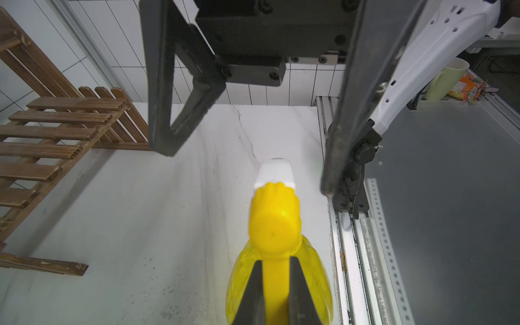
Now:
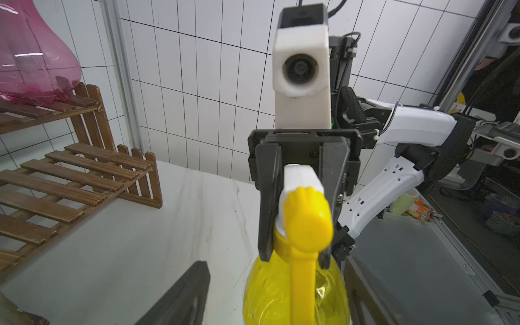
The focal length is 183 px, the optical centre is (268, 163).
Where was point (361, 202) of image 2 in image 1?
[392, 83]
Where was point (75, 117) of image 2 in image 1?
[7, 59]
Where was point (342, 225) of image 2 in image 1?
[365, 120]
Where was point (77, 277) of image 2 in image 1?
[100, 225]
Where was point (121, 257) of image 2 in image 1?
[134, 202]
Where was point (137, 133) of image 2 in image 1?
[112, 78]
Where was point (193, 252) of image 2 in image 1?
[203, 185]
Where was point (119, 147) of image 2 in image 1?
[82, 90]
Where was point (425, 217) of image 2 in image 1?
[473, 95]
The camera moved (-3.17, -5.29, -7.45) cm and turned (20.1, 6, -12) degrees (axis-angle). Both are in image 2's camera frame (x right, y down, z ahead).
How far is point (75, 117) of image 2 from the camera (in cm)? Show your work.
In image 1: (7, 59)
Lens distortion: small, but non-square pixels can throw off triangulation
Estimated depth ≈ 41.8 cm
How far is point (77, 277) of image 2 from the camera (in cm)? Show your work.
In image 1: (100, 225)
Lens distortion: small, but non-square pixels can throw off triangulation
Estimated depth ≈ 35.5 cm
